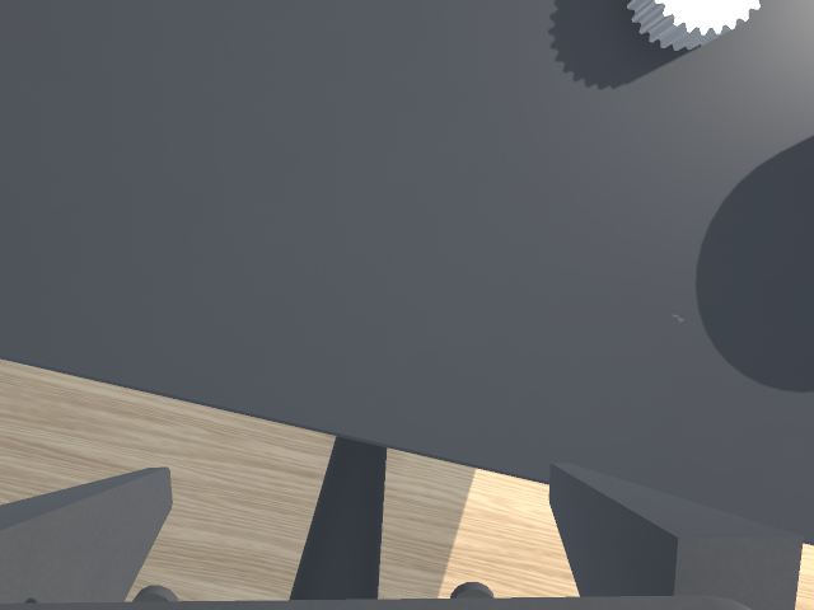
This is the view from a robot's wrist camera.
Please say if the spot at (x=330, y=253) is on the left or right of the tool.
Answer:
Left
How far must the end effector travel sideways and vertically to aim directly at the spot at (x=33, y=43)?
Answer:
3.4 in to the left; 4.0 in up
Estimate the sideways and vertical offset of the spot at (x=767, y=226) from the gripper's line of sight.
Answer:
4.4 in to the right; 2.2 in up
